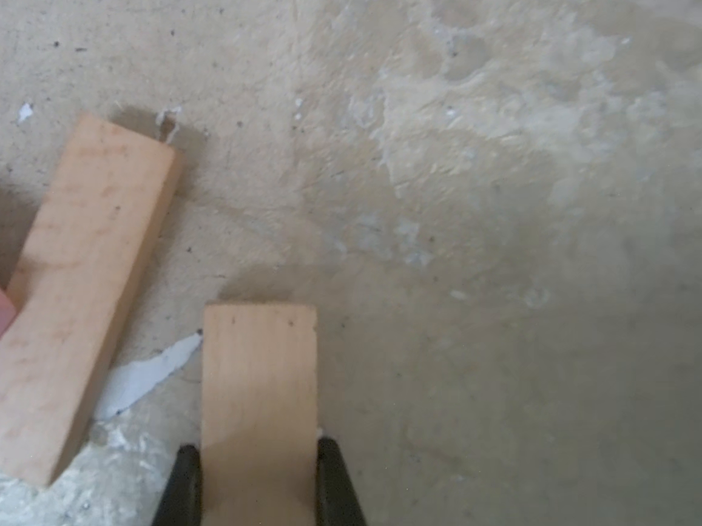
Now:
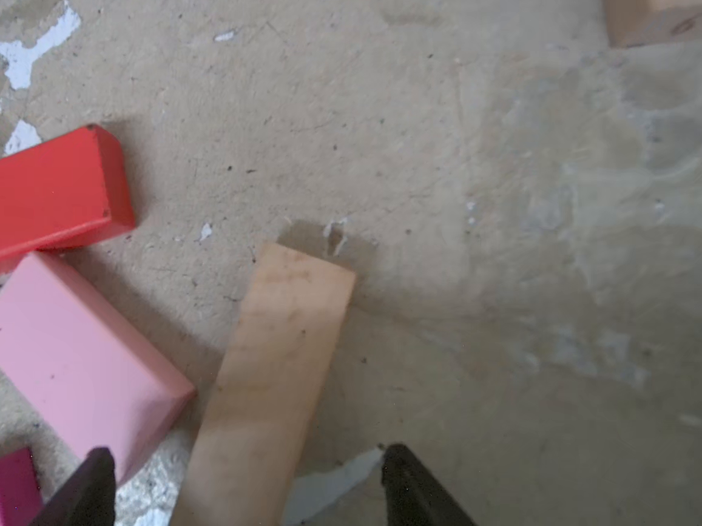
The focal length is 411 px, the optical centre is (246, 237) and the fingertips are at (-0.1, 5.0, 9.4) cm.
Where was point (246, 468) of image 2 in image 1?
[46, 350]
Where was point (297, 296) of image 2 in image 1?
[112, 172]
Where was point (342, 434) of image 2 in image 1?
[164, 322]
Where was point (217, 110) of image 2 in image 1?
out of view
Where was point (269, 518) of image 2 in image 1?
[71, 403]
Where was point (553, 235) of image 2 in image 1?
[366, 134]
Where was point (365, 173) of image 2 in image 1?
[201, 62]
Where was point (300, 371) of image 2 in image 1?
[111, 248]
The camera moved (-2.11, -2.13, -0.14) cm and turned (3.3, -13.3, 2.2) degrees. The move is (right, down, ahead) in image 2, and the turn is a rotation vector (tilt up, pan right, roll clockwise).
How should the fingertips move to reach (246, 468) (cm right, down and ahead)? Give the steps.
Same point in image 1: (46, 350)
Lens distortion: small, but non-square pixels can throw off triangulation
Estimated depth ≈ 9.8 cm
Right of the camera ≈ 0.0 cm
Down from the camera ≈ 5.2 cm
From the fingertips = (right, down, depth) - fingertips = (0.0, 5.2, 9.8) - (-0.1, 5.0, 9.4) = (0.1, 0.2, 0.4) cm
Is that point where the fingertips would close? yes
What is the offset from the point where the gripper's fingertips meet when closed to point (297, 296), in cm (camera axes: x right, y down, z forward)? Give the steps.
Same point in image 1: (112, 172)
Lens distortion: small
With the camera's turn undone = (112, 172) rotated by (-3.3, 13.3, -2.2) degrees = (211, 202)
Shift in y = 202 - 296 = -94 px
Pixels from centre = 202 - 237 = -35 px
Depth = (focal length * move down - pixels from centre * move ahead) / shift = (411 * (-2.13) - (-35) * (-0.14)) / (-94) = (-875.43 - 4.9) / (-94) = -880.33 / (-94) = 9.4 cm
Right of the camera = (x - centre x) * depth / focal length = (297 - 246) * 9.4 / 411 = 1.2 cm
Down from the camera = (y - centre y) * depth / focal length = (296 - 237) * 9.4 / 411 = 1.3 cm
From the fingertips = (right, down, depth) - fingertips = (1.2, 1.3, 9.4) - (-0.1, 5.0, 9.4) = (1.3, -3.7, 0.0) cm
Is that point where the fingertips would close? no
